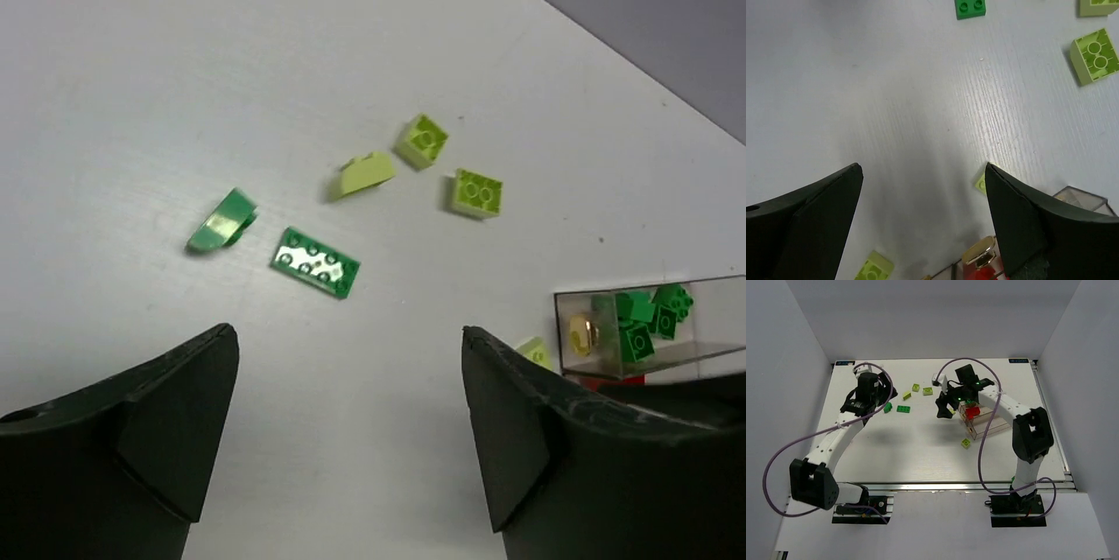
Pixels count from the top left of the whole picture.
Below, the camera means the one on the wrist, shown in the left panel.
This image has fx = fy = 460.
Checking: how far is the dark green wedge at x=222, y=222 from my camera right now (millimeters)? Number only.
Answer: 300
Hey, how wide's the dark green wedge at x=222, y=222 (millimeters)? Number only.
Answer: 22
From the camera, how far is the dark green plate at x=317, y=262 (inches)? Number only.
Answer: 13.8
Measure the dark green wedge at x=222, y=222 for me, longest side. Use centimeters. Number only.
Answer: 4.7
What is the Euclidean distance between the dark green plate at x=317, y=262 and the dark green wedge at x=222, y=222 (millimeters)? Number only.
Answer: 81
